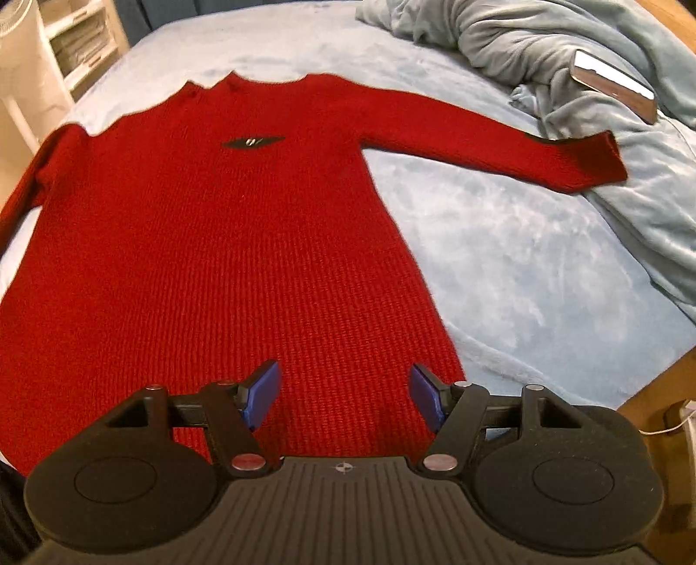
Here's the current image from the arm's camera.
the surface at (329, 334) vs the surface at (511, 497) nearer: surface at (511, 497)
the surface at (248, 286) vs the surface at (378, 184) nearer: surface at (248, 286)
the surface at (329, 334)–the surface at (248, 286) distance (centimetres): 8.4
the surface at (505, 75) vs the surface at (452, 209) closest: surface at (452, 209)
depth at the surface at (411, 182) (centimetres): 35.9
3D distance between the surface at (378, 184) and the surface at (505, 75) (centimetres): 45.5
